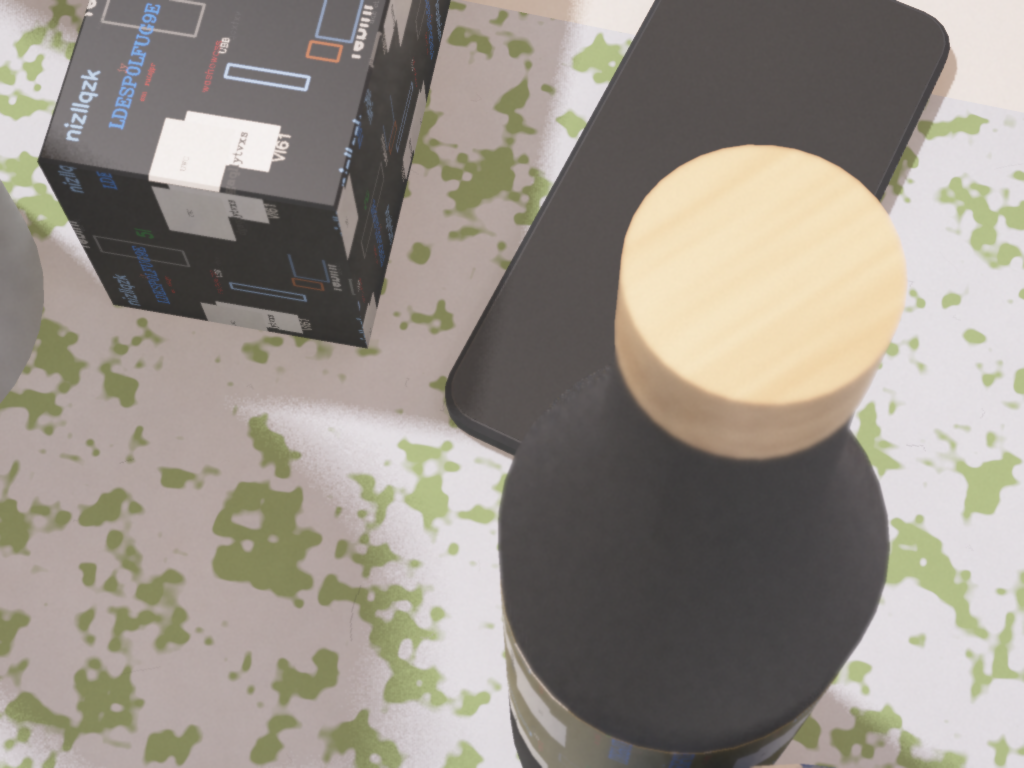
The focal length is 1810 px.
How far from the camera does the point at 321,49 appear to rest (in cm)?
38.3

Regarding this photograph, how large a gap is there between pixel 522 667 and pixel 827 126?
0.660 ft

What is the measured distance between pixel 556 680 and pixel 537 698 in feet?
0.096

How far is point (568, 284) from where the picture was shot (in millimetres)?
435

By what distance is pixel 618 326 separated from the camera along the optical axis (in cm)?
20.0

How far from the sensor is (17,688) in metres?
0.409

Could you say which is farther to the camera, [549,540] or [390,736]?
[390,736]

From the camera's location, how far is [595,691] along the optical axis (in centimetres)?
26.7

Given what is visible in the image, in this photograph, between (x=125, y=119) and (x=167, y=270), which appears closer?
(x=125, y=119)

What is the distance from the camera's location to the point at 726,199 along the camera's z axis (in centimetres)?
19.4

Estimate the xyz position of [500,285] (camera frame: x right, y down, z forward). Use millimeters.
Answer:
(-3, -24, 436)

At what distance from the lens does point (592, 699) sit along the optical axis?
271mm

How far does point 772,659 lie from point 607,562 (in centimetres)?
3.0

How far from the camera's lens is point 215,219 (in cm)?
38.5

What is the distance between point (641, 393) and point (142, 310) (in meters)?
0.265

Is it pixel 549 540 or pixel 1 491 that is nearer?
pixel 549 540

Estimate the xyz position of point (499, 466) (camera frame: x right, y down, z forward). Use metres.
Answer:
(-0.003, 0.019, 0.427)
